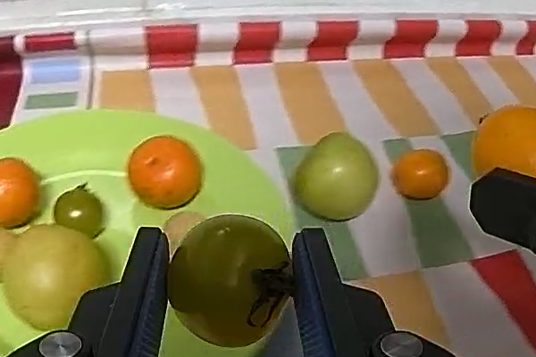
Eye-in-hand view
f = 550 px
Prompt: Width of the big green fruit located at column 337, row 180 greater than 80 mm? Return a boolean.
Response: false

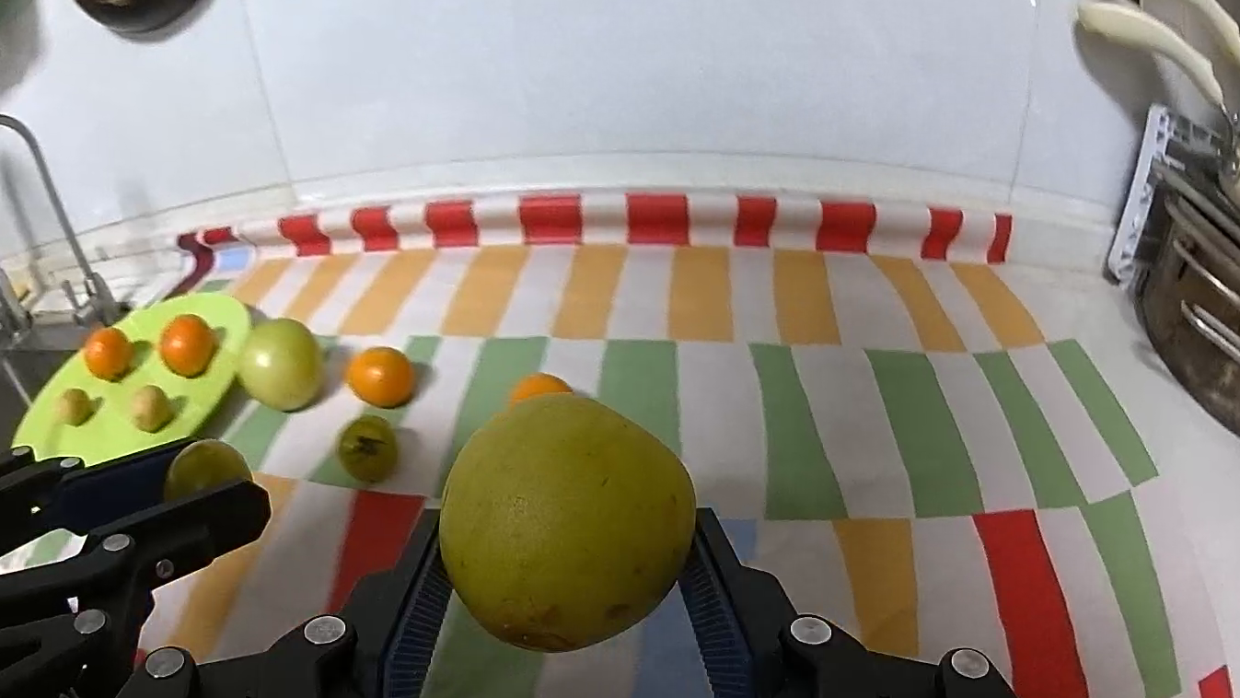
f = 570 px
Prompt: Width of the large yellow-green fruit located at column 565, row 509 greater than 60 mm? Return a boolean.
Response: false

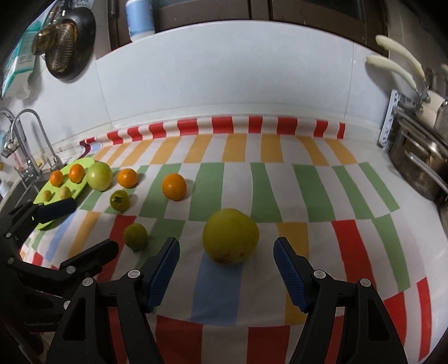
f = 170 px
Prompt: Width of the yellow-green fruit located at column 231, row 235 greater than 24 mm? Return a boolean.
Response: true

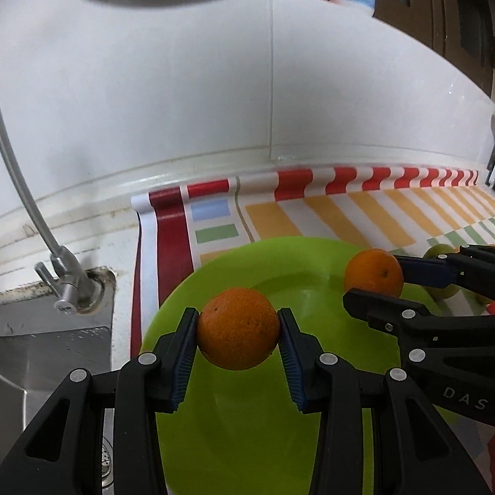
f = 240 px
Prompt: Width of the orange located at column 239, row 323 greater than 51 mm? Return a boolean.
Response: false

